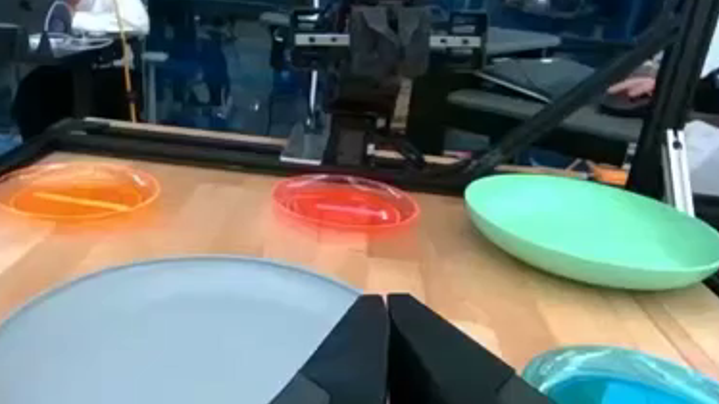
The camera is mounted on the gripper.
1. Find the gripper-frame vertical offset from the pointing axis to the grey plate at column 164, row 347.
It's 16.0cm down.
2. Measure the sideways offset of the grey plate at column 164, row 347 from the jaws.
Estimate: 11.1cm to the left.
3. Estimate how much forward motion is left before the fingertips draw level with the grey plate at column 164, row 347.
24.3cm or so.
